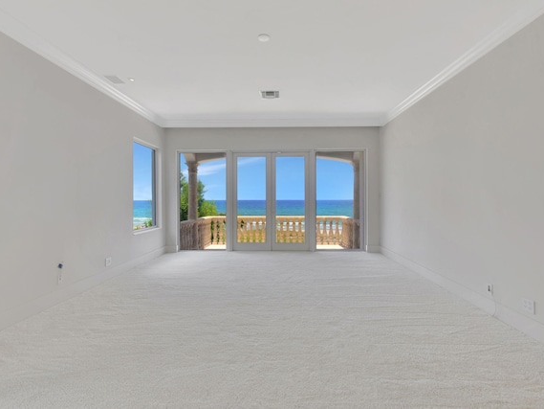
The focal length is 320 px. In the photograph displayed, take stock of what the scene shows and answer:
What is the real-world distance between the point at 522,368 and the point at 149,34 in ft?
12.9

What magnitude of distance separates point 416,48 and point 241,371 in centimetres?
341

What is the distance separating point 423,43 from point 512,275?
234 centimetres

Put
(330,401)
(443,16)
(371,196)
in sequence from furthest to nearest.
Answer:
(371,196), (443,16), (330,401)

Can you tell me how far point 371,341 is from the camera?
8.06 ft

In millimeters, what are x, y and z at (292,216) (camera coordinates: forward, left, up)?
(6644, -416, -257)

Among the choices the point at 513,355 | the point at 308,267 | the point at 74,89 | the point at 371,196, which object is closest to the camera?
the point at 513,355

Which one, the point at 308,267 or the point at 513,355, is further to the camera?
the point at 308,267

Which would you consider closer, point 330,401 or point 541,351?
point 330,401

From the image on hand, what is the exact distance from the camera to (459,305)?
3.30 metres

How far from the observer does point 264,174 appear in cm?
663

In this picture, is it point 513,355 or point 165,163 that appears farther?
point 165,163

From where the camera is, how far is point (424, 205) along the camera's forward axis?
4477 millimetres

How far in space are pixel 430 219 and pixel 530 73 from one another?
2.14 metres

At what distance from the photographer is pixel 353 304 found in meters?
3.33

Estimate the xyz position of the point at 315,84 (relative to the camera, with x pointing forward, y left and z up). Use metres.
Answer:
(4.38, -0.59, 1.63)

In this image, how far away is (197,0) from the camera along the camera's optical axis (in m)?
2.51

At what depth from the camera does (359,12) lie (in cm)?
268

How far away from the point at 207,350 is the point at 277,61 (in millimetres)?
3014

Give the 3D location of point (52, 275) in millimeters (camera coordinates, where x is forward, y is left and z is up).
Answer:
(3334, 2280, -734)

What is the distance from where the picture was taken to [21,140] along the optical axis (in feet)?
9.62

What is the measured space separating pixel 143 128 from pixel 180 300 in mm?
3390

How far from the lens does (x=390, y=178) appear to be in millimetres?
5848
